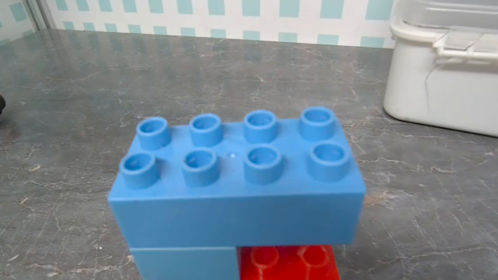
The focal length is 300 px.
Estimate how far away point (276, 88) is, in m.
0.330
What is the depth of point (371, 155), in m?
0.233
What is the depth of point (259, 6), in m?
0.456
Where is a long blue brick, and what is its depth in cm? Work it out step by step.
Pixel: (258, 181)
Edges: (115, 180), (360, 175)
Size in the image = √((360 − 115)² + (180 − 175)²) = 245 px
Actual size ≈ 6.3 cm
Distance = focal length × actual size / size in the image = 300 × 6.3 / 245 = 7.7 cm
